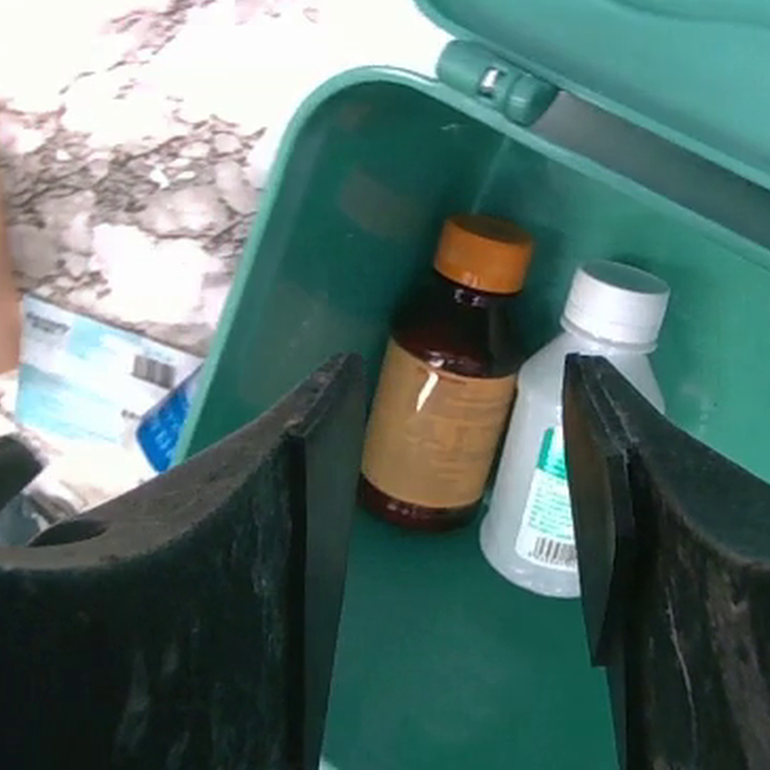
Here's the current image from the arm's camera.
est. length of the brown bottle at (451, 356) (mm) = 103
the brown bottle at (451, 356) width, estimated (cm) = 4
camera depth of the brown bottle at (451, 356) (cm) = 25
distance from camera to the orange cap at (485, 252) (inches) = 10
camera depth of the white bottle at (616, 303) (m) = 0.24
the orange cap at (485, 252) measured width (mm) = 28
